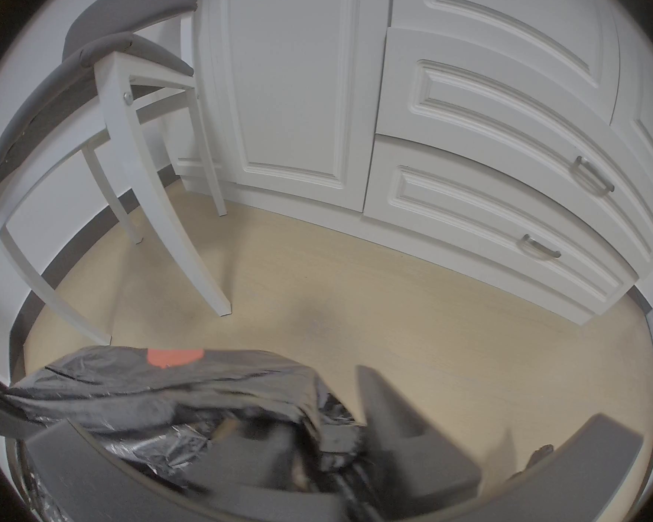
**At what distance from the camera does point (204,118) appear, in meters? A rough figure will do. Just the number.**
0.41

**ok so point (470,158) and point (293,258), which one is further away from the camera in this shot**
point (293,258)

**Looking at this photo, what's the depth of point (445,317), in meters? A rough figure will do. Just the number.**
0.35

